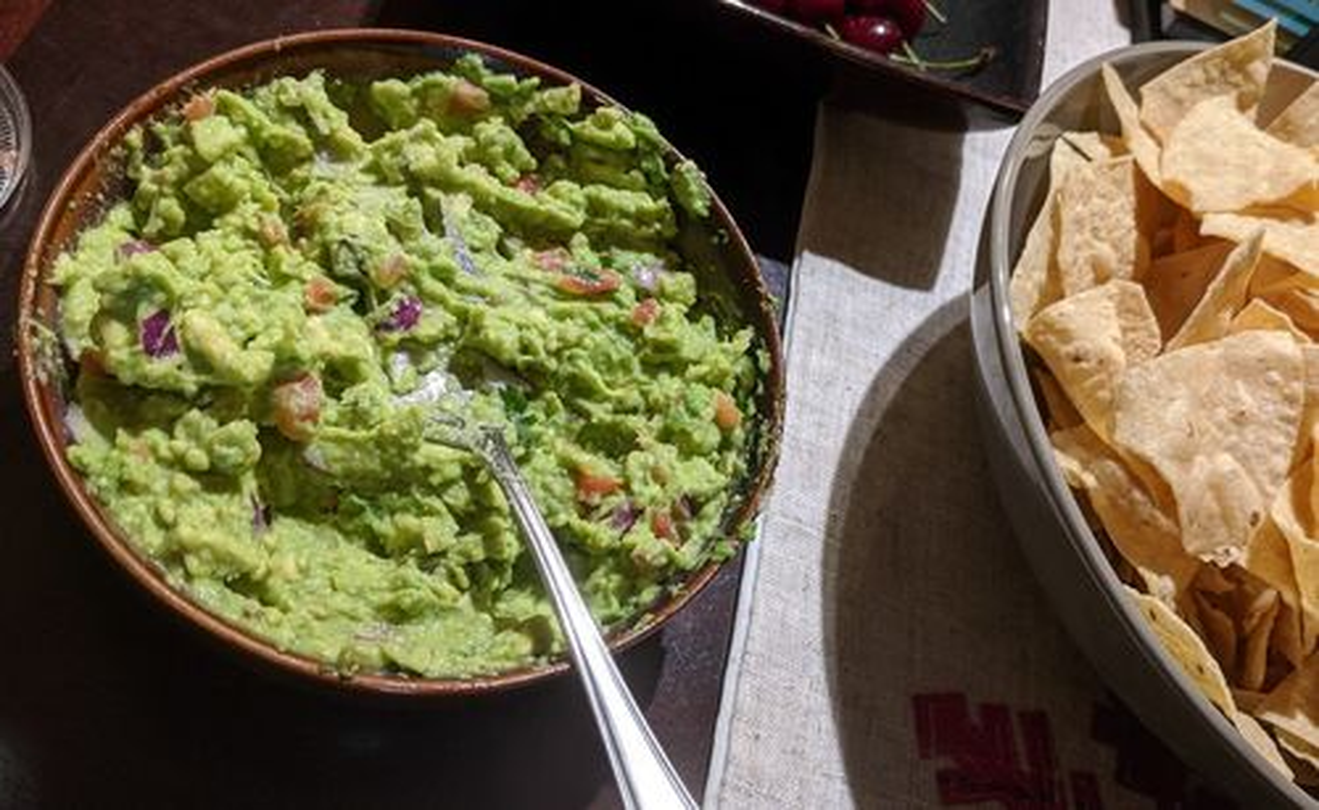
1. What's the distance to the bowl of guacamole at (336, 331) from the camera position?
It's roughly 19.1 inches from the lens.
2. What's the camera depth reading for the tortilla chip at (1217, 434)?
About 20.9 inches from the camera.
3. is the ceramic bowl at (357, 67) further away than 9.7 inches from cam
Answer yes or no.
yes
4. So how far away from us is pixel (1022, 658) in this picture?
Estimated at 21.8 inches.
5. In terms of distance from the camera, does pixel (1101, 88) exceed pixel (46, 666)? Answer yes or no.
yes
